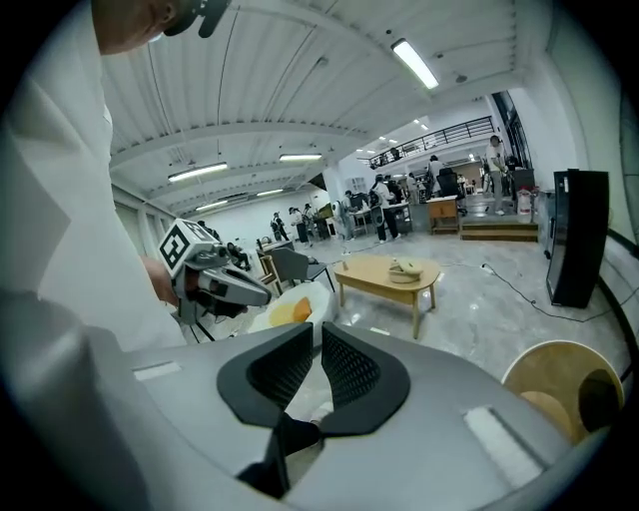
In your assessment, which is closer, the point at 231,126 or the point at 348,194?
the point at 231,126

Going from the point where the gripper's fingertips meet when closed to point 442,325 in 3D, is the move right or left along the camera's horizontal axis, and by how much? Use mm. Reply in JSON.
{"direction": "right", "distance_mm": 980}

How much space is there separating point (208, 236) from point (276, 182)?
5.573 meters

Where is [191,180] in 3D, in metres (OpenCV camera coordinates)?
(-3.212, -1.737, 2.856)

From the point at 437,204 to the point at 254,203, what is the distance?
17.519ft

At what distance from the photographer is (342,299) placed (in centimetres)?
166.3

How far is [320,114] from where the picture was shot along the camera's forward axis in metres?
2.337

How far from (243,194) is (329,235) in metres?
3.384

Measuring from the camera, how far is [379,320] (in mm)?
1267

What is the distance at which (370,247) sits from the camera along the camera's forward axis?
337.8 cm

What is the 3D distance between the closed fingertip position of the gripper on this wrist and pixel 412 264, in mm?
1100

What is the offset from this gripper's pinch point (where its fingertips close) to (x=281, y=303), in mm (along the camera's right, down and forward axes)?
(-447, 552, 1520)

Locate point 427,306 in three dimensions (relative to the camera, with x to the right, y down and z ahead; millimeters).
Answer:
(1001, 533, 1206)

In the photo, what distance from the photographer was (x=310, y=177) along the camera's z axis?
5182mm

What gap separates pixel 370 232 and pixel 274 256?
12.035ft

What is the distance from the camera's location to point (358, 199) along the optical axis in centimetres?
465.0

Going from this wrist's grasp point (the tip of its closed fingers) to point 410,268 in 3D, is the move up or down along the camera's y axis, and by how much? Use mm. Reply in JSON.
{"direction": "down", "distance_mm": 73}

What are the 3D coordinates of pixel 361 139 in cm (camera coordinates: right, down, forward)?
(107.5, -294.7, 341.7)

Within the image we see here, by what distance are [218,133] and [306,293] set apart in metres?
2.681

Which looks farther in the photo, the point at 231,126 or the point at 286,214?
the point at 286,214

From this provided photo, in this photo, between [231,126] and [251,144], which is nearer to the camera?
[231,126]

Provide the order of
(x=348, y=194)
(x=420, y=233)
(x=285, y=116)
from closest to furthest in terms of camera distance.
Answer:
(x=285, y=116) < (x=420, y=233) < (x=348, y=194)

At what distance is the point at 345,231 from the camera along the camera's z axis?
4.710 metres

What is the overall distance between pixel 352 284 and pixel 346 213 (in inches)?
143.59

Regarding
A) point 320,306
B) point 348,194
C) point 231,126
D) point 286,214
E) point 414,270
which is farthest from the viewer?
point 286,214

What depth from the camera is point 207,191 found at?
13.033ft

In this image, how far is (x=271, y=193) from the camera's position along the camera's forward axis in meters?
5.145
